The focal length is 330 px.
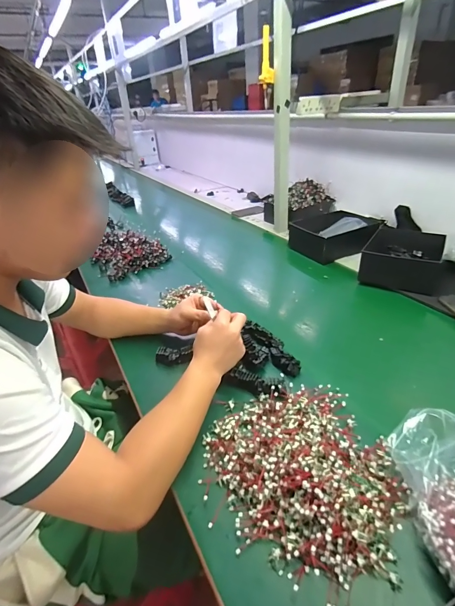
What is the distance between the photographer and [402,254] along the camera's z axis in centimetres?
92.7

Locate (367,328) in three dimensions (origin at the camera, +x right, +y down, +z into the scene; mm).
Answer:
(392, 72, 920)

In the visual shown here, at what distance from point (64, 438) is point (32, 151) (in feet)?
1.060

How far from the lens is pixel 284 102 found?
1061 millimetres

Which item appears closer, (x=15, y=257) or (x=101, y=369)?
(x=15, y=257)

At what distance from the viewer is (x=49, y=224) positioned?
41.5 cm

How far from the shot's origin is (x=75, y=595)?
20.68 inches

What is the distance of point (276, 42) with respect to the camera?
3.279 ft

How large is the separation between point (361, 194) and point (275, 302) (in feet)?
1.745

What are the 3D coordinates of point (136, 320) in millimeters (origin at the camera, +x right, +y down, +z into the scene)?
(-200, 38, 725)

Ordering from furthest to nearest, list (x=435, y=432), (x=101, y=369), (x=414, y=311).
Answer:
(x=101, y=369) > (x=414, y=311) > (x=435, y=432)

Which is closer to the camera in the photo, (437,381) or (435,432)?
(435,432)

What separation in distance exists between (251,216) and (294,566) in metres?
1.311

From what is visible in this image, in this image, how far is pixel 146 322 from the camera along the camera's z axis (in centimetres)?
71.8

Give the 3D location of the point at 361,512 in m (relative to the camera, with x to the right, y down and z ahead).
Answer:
(0.158, 0.247, 0.388)

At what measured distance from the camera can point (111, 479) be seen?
1.318 ft

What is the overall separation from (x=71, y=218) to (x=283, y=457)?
421mm

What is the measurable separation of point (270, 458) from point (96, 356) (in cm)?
139.0

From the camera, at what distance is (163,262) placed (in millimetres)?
1088

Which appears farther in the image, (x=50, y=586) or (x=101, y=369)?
(x=101, y=369)

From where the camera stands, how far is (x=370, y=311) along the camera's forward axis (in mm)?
916

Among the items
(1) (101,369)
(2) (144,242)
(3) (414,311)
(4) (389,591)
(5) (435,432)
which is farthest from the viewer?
(1) (101,369)

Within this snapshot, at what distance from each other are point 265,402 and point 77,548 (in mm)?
372
